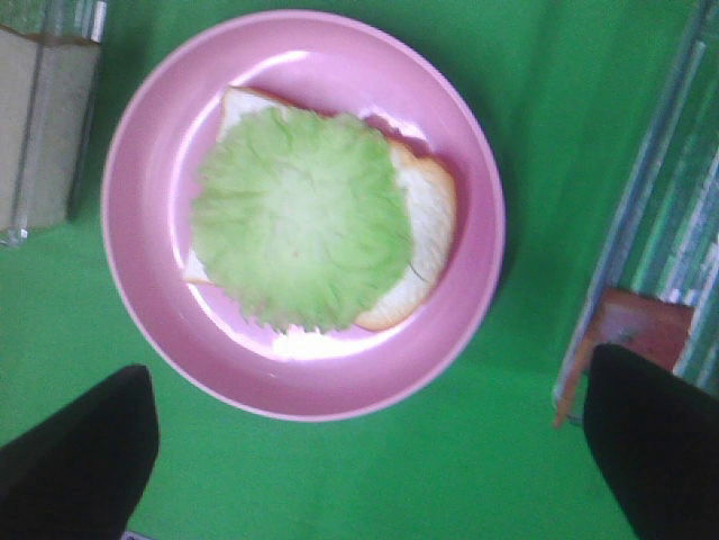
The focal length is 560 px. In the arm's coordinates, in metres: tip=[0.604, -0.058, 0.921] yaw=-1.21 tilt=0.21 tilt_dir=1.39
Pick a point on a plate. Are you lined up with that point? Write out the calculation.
Plate: pixel (328, 62)
Spot straight below the gripper: (410, 235)
Gap right in the picture ~ -0.045 m
Gap up in the picture ~ 0.079 m
Picture right, in the arm's axes = (cos(yaw), sin(yaw)) = (cos(-1.21), sin(-1.21)) = (0.353, -0.936)
Picture up, in the arm's axes = (-sin(yaw), cos(yaw)) = (0.936, 0.353)
Move = gap right * picture right + gap up * picture up = -0.045 * (0.353, -0.936) + 0.079 * (0.936, 0.353) = (0.058, 0.070) m
New position = tip + move = (0.604, -0.058) + (0.058, 0.070) = (0.662, 0.012) m
Distance to move = sqrt(0.058**2 + 0.070**2) = 0.091 m
Lined up (within 0.02 m)? 0.091 >= 0.02, so no
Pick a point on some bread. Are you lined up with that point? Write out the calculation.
Bread: pixel (425, 182)
Spot straight below the gripper: (410, 235)
Gap right in the picture ~ 0.006 m
Gap up in the picture ~ 0.024 m
Picture right, in the arm's axes = (cos(yaw), sin(yaw)) = (cos(-1.21), sin(-1.21)) = (0.353, -0.936)
Picture up, in the arm's axes = (-sin(yaw), cos(yaw)) = (0.936, 0.353)
Move = gap right * picture right + gap up * picture up = 0.006 * (0.353, -0.936) + 0.024 * (0.936, 0.353) = (0.025, 0.003) m
New position = tip + move = (0.604, -0.058) + (0.025, 0.003) = (0.629, -0.055) m
Distance to move = sqrt(0.025**2 + 0.003**2) = 0.025 m
Lined up (within 0.02 m)? 0.025 >= 0.02, so no
